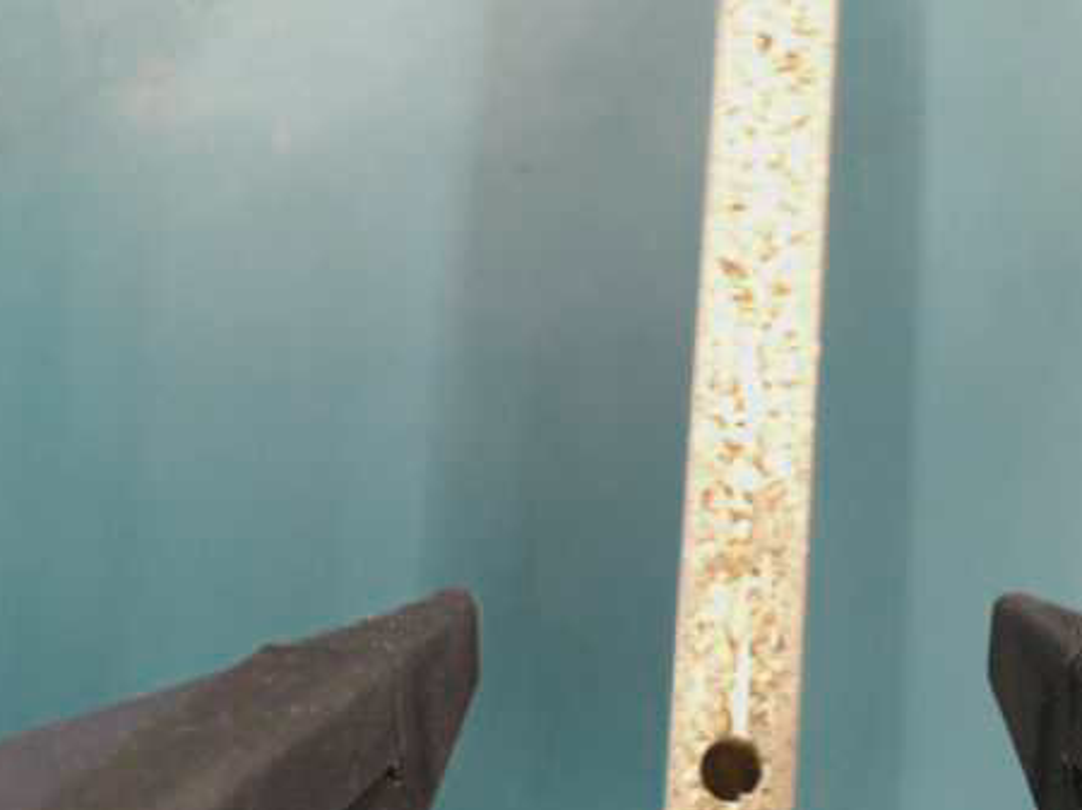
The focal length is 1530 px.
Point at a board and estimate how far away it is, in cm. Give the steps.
Position in the image: (746, 527)
Edge pixels: (685, 527), (809, 534)
Size in the image = √((809 - 685)² + (534 - 527)²) = 124 px
Physical size ≈ 1.5 cm
Depth = focal length · physical size / size in the image = 1530 · 1.5 / 124 = 18.5 cm
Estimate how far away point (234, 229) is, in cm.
24.2
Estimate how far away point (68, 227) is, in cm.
24.1
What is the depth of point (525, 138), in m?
0.246
